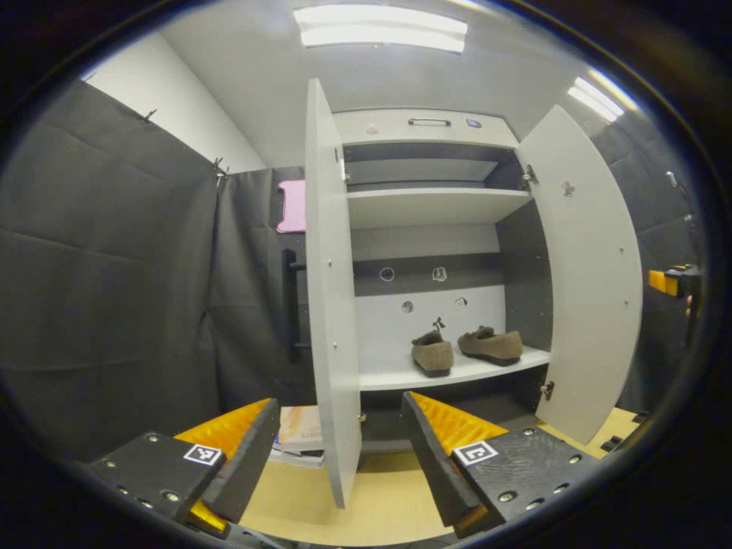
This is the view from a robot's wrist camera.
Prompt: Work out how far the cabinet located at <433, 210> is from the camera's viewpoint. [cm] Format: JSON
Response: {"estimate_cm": 65.6}

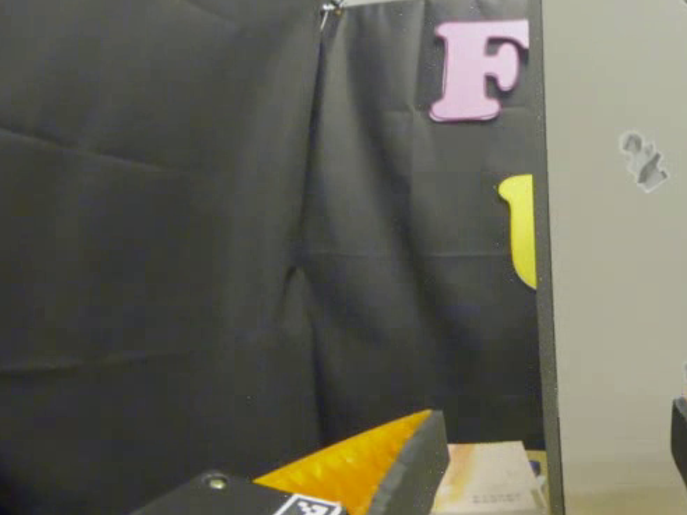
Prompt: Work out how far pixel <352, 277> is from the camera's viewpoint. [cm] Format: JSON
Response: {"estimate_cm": 115.9}

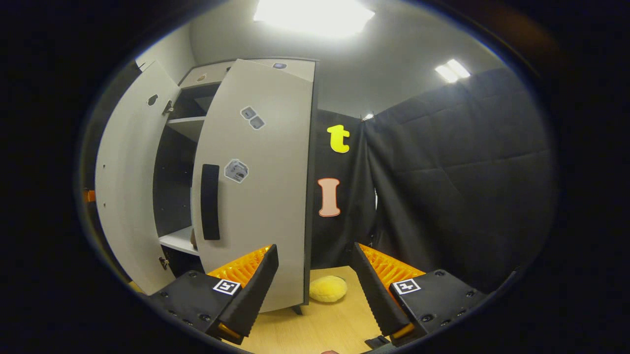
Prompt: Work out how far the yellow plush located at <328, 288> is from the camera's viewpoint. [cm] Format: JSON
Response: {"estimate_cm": 53.7}

